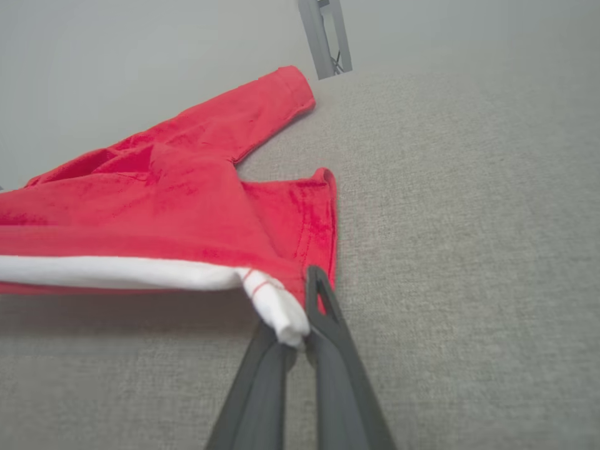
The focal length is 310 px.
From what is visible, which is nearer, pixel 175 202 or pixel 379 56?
pixel 175 202

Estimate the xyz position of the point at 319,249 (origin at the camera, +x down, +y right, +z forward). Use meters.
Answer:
(0.012, 0.010, 0.155)

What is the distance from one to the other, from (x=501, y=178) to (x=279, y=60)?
57.1cm

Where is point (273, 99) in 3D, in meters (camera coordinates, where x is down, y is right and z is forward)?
(-0.112, -0.024, 0.284)

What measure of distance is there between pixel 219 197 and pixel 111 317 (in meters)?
0.09

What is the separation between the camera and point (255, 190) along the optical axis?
0.664ft

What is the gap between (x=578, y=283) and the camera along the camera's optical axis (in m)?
0.11

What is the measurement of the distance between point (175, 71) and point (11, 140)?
1.672 ft

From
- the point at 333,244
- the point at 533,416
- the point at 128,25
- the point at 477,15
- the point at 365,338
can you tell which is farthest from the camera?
the point at 128,25

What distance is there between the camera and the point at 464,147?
185 mm

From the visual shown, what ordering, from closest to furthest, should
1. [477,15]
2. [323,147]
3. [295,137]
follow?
[323,147]
[295,137]
[477,15]

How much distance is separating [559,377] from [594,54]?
0.26m

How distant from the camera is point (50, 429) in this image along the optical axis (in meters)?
0.14

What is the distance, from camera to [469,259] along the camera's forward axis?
13.2 centimetres

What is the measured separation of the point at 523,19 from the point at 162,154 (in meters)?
0.65

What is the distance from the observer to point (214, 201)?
0.19 meters

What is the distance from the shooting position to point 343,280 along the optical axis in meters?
0.14

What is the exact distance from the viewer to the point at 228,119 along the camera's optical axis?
28.2 centimetres

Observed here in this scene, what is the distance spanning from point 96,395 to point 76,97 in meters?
0.78

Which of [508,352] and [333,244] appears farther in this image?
[333,244]

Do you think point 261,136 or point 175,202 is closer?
point 175,202

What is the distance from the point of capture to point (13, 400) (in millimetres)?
158

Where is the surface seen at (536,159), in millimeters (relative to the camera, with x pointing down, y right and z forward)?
(-34, 124, 163)
